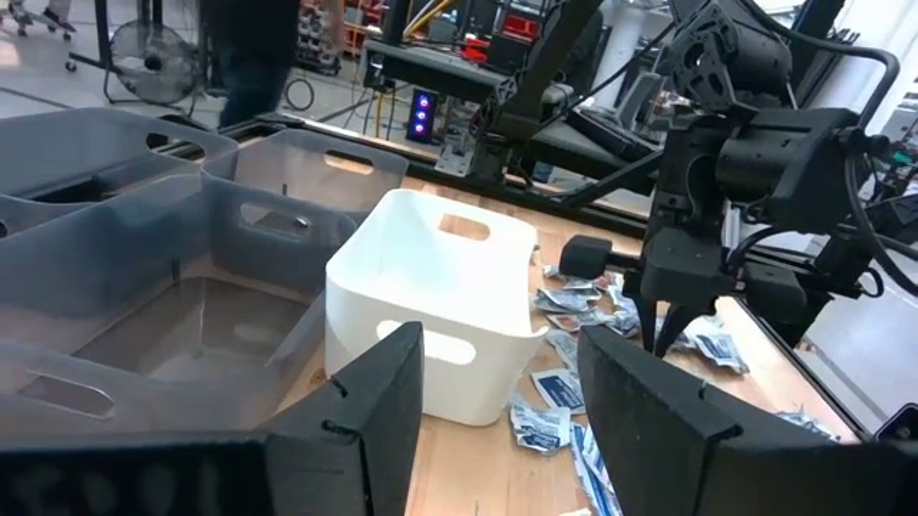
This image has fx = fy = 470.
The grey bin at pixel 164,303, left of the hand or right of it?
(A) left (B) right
A
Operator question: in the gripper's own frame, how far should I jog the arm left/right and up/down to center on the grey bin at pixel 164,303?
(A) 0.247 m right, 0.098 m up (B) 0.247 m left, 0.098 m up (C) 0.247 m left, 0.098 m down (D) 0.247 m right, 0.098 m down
C
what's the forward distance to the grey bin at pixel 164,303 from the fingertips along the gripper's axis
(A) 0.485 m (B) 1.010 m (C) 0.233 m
C
